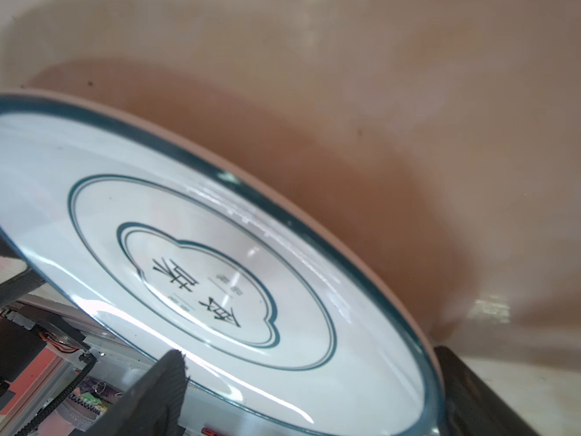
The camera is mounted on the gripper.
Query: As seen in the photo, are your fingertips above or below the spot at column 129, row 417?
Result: above
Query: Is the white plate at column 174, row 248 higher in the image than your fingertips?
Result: yes
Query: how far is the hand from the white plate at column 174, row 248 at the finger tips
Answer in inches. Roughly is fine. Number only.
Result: 2
